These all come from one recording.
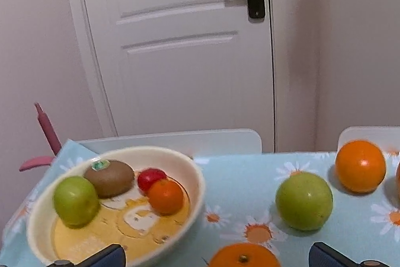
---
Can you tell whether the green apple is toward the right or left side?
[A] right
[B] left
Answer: [A] right
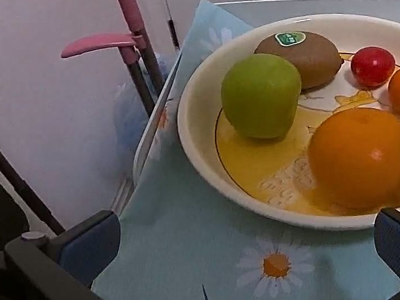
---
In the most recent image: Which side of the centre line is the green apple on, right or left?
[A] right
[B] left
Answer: [A] right
